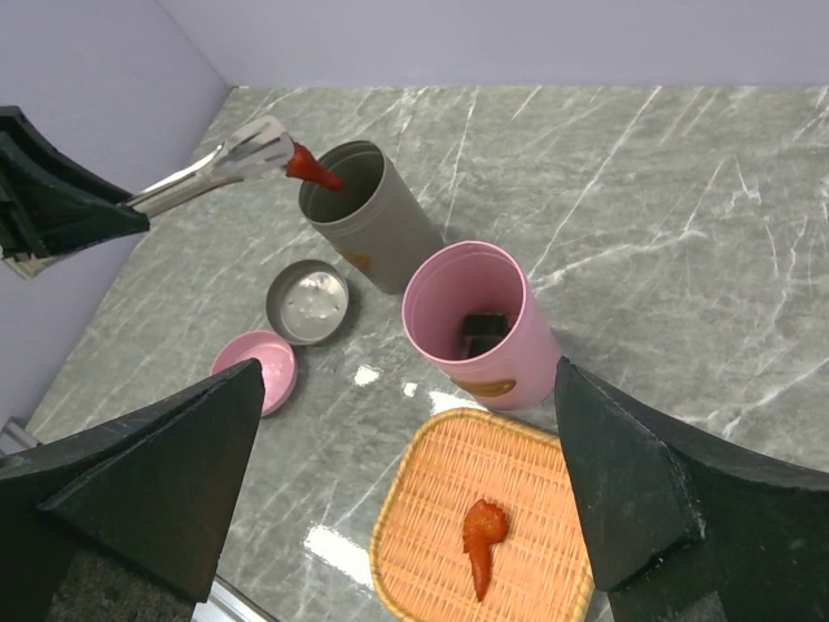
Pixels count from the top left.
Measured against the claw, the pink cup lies right.
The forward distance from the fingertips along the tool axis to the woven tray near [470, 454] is 12.7 centimetres.
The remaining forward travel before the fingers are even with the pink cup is 24.1 centimetres.
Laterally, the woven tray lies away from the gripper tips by 4.9 centimetres right.
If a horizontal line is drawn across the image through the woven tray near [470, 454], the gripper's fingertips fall above it.
